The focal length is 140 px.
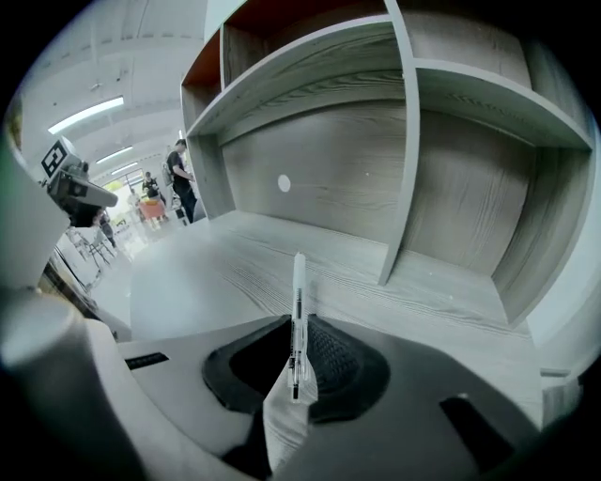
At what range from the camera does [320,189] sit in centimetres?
33.1

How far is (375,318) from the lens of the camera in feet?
0.519

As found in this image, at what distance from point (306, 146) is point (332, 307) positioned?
1.107 ft

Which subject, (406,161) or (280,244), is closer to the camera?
(406,161)

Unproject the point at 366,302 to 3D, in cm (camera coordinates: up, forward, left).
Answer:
(-8.0, 18.1, -9.2)

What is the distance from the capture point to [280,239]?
0.347 metres

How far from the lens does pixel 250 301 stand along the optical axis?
199mm

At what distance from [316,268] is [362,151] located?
0.792ft

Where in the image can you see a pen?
(298,309)

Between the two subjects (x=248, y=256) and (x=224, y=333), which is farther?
(x=248, y=256)

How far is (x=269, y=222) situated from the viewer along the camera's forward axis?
17.53 inches

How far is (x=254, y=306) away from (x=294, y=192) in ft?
1.020

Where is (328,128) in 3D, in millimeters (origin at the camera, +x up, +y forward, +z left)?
(244, 243, -57)

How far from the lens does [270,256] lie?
11.36 inches

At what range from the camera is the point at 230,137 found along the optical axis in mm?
392

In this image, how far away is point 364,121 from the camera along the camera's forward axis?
0.650 ft

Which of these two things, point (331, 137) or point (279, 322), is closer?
point (279, 322)

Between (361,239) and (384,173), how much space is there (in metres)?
0.152
